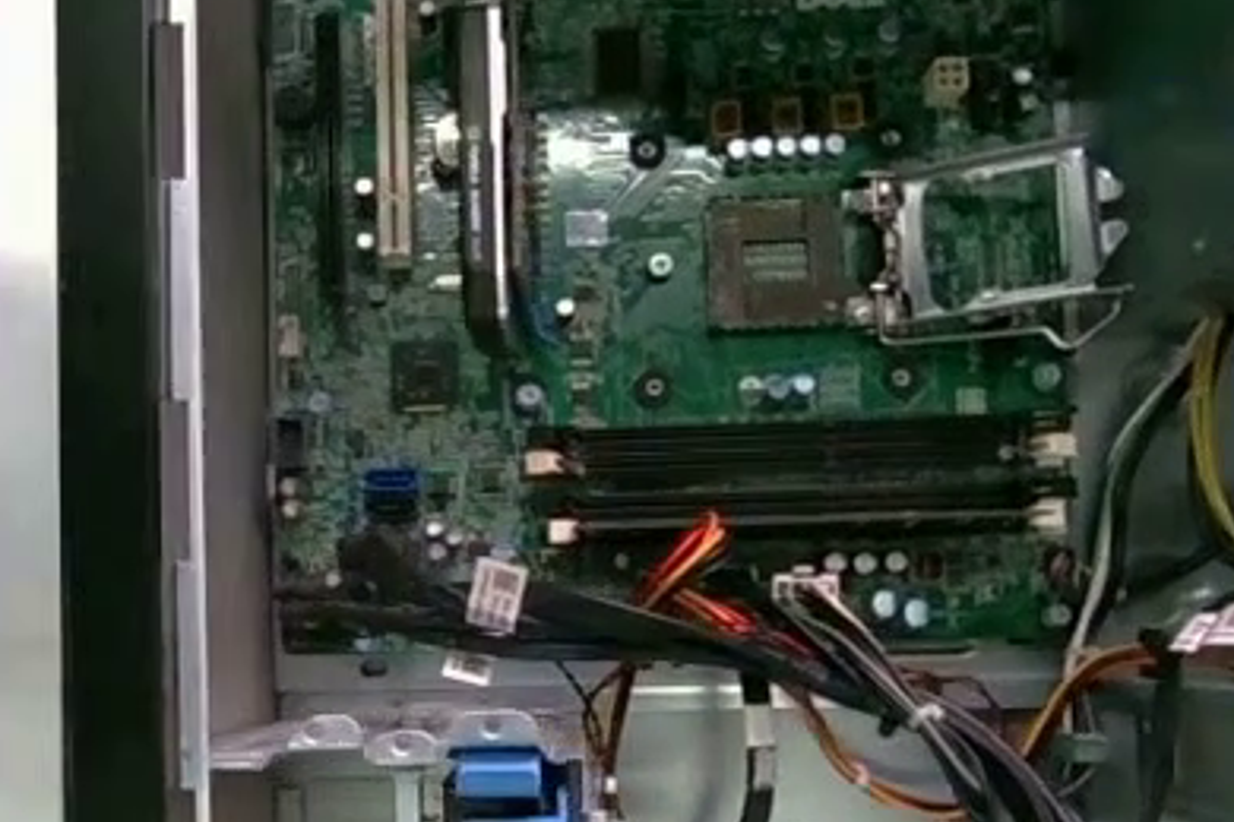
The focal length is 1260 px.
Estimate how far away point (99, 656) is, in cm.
24.0
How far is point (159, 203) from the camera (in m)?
0.25
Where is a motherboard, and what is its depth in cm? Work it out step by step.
Location: (615, 121)
Endpoints: (273, 240), (1064, 240)
Size in the image = 1064 - 273 = 791 px
Physical size ≈ 24.0 cm
Distance = focal length × physical size / size in the image = 1260 × 24.0 / 791 = 38.2 cm
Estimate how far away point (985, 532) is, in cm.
37.8
